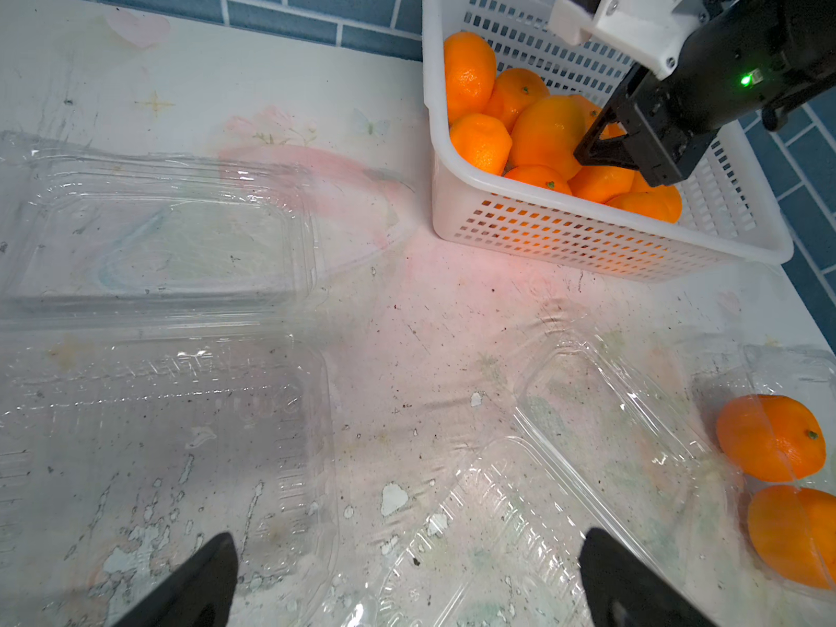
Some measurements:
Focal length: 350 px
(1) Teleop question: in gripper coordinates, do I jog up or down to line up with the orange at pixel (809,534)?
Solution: down
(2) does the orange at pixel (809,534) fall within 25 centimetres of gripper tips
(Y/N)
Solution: N
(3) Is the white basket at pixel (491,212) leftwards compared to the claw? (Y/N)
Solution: N
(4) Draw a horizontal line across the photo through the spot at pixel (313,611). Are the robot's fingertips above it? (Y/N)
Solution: Y
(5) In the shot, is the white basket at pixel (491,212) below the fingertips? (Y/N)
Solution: N
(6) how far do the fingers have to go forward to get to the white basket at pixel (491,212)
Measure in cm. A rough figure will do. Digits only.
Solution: 24
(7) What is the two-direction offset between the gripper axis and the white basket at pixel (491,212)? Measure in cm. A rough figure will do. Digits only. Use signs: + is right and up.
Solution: [7, 4]
